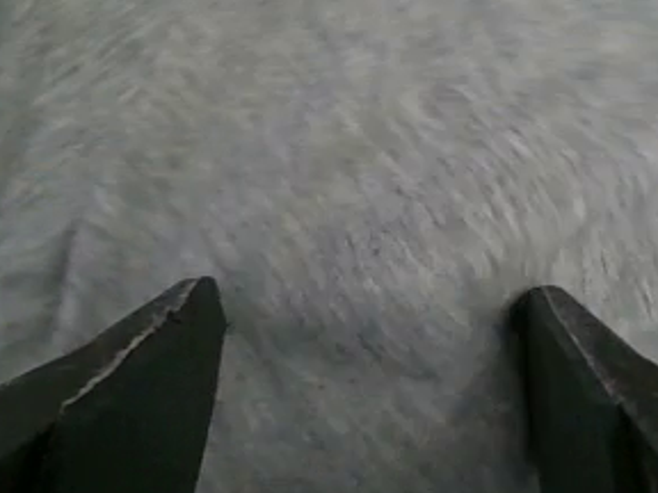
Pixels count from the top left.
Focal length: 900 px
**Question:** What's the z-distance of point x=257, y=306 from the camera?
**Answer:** 15.6 cm

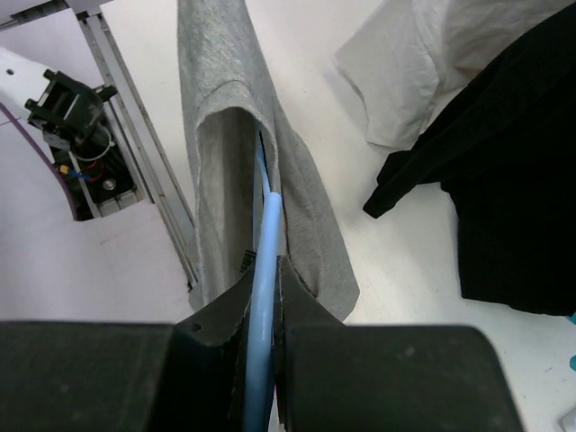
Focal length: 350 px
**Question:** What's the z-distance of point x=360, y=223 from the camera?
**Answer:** 56.1 cm

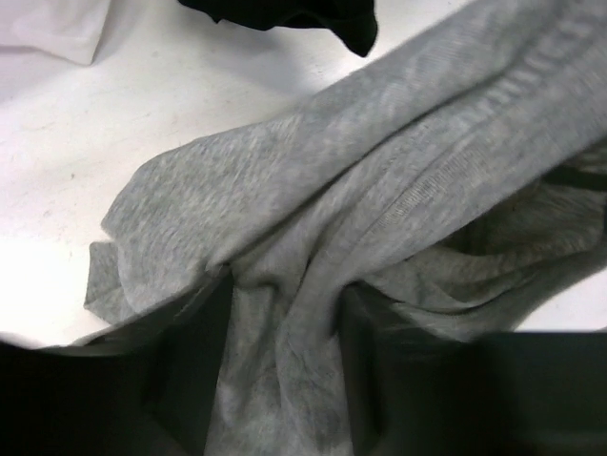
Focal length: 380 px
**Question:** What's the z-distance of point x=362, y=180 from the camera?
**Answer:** 11.7 cm

